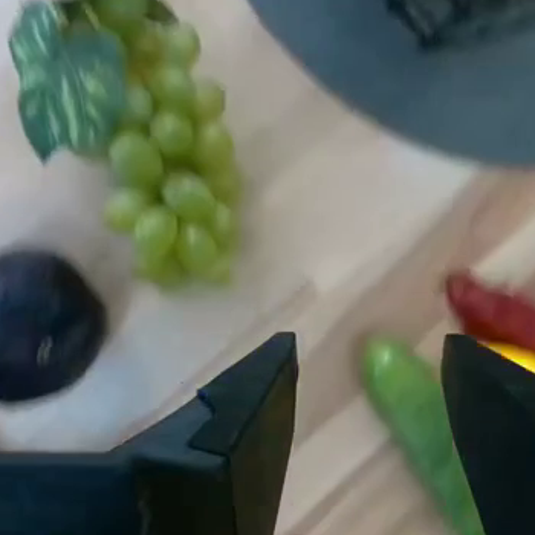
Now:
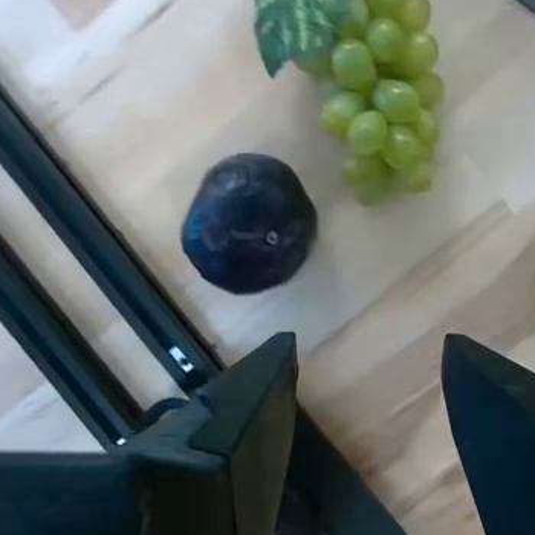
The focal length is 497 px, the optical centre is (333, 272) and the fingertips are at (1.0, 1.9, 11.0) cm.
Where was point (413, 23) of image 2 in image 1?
[205, 111]
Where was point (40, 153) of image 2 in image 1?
out of view
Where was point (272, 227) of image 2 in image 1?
[47, 333]
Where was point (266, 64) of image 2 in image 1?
[35, 149]
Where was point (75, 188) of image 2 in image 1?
out of view
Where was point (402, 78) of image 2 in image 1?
[195, 169]
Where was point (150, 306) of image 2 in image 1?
out of view
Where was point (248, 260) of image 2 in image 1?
[16, 370]
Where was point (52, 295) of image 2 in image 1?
out of view
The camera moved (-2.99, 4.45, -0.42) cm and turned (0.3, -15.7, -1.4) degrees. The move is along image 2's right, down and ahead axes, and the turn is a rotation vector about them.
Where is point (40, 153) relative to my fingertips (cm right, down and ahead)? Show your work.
Same point in image 1: out of view, so can't triangulate
Depth by eye ≈ 25.6 cm
Right of the camera ≈ -15.3 cm
Down from the camera ≈ -6.2 cm
From the fingertips = (right, down, depth) - fingertips = (-15.3, -6.2, 25.6) - (1.0, 1.9, 11.0) = (-16.3, -8.1, 14.6) cm
Between the fingers? no
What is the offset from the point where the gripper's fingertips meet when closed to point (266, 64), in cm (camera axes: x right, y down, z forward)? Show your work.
Same point in image 1: (35, 149)
Lens distortion: small
With the camera's turn undone = (35, 149) rotated by (-0.3, 15.7, 1.4) degrees = (200, 160)
Parallax in y = 160 - 64 = 96 px
Pixels from centre = 160 - 272 = -112 px
Depth = (focal length × move down - pixels from centre × move ahead) / parallax = (497 × 4.45 - (-112) × (-0.42)) / 96 = (2211.65 - 47.04) / 96 = 2164.61 / 96 = 22.5 cm
Right of the camera = (x - centre x) × depth / focal length = (266 - 333) × 22.5 / 497 = -3.0 cm
Down from the camera = (y - centre y) × depth / focal length = (64 - 272) × 22.5 / 497 = -9.4 cm
From the fingertips = (right, down, depth) - fingertips = (-3.0, -9.4, 22.5) - (1.0, 1.9, 11.0) = (-4.0, -11.3, 11.5) cm
Between the fingers? no
